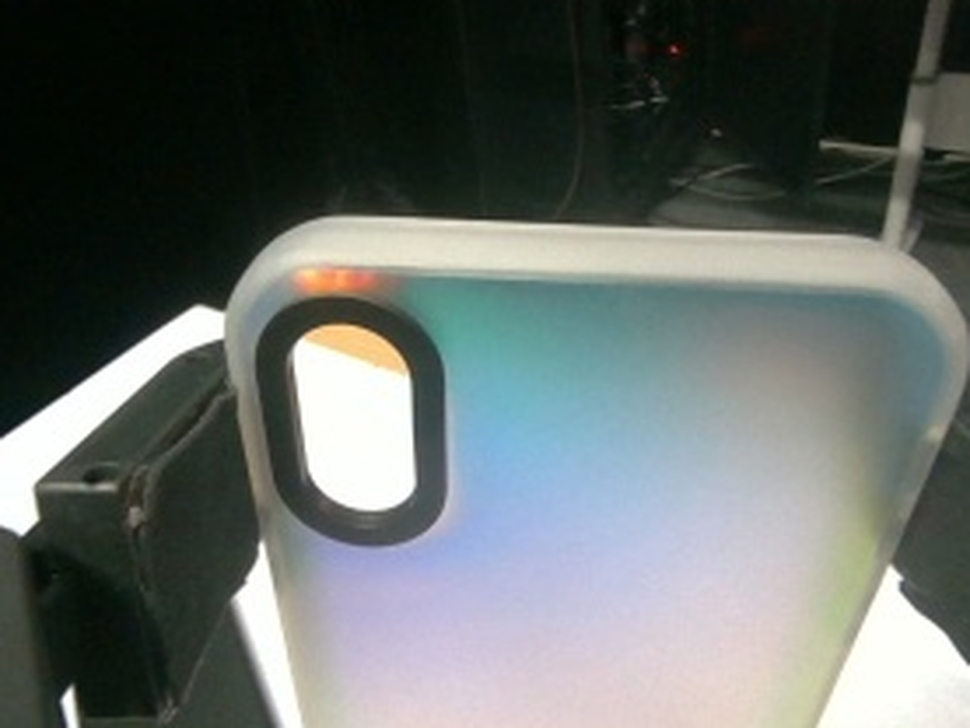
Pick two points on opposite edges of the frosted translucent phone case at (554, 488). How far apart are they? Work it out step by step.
Real span ≈ 7.0 cm
Edges: (253, 488), (919, 488)
Span in pixels = 919 - 253 = 666 px
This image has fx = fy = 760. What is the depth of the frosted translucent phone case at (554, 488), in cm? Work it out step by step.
Distance from the camera = focal length × real span / span in pixels = 760 × 7.0 / 666 = 8.0 cm
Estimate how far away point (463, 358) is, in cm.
7.4
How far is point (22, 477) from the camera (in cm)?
49.2
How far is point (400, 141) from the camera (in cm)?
159.0
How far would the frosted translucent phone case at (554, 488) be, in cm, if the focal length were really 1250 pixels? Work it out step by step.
Distance from the camera = focal length × real span / span in pixels = 1250 × 7.0 / 666 = 13.1 cm
